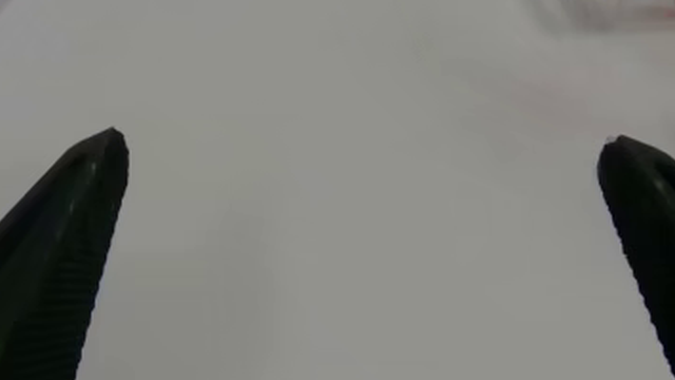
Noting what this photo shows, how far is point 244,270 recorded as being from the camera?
301 millimetres

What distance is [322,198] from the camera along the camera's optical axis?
33.7cm

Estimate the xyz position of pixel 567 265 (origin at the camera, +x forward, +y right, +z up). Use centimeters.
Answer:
(30.5, 11.1, -3.6)

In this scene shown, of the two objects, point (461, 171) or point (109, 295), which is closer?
point (109, 295)

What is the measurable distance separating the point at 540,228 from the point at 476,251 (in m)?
0.038

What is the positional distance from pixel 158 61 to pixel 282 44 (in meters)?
0.091

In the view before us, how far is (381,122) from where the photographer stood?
0.385 metres

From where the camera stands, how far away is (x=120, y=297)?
28.8 cm

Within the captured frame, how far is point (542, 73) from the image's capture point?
0.423 m

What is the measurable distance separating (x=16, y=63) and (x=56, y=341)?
1.369 feet

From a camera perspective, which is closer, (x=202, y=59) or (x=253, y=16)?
(x=202, y=59)

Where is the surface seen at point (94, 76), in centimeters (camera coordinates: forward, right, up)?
(42.2, -17.1, 8.0)

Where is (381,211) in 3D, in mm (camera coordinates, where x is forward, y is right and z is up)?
(330, 23, -11)

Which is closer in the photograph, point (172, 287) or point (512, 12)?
point (172, 287)

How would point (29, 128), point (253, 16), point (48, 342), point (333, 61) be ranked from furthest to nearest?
point (253, 16), point (333, 61), point (29, 128), point (48, 342)

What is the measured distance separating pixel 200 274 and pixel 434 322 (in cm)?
11.4

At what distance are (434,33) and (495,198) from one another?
17.5 centimetres

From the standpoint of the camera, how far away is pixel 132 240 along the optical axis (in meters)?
0.314

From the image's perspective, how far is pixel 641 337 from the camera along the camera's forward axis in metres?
0.276

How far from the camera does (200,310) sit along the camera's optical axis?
28.4 centimetres

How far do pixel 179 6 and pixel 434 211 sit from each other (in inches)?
11.58

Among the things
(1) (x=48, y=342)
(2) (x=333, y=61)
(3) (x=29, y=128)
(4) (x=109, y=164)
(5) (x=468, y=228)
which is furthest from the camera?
(2) (x=333, y=61)

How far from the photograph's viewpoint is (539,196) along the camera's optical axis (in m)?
0.339
